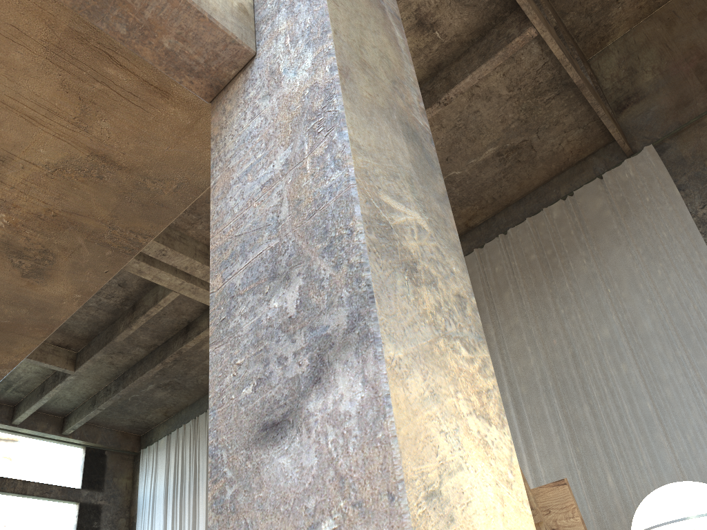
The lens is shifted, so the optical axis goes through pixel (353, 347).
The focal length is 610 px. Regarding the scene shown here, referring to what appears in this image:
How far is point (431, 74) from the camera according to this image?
379 inches

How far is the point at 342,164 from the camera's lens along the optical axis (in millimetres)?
1875

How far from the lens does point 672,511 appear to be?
4.23ft

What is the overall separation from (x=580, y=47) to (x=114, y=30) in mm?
12002

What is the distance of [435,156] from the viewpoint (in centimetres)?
247

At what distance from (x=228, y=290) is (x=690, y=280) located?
363 inches

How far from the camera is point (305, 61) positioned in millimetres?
2244

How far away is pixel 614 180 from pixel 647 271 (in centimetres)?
201

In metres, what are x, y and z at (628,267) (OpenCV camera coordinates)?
(4.59, -1.33, 10.12)

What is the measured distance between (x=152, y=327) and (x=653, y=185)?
1117cm

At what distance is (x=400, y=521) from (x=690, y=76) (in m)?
12.1

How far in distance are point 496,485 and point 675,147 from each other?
10820 millimetres

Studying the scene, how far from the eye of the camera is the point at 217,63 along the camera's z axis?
8.41 feet

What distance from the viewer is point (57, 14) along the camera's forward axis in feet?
9.30

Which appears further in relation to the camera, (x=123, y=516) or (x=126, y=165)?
(x=123, y=516)

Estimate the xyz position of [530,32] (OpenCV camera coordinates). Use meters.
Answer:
(2.51, -4.46, 8.61)

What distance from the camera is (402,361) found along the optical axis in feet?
5.15

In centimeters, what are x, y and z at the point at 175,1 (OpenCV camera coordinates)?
(-69, -133, 233)

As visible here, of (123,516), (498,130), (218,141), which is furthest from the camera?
(123,516)

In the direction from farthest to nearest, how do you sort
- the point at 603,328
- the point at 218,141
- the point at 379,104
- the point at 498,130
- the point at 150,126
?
the point at 498,130
the point at 603,328
the point at 150,126
the point at 218,141
the point at 379,104

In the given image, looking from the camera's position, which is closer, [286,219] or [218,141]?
[286,219]

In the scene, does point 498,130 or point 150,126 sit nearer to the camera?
point 150,126

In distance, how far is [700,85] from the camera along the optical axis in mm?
10438
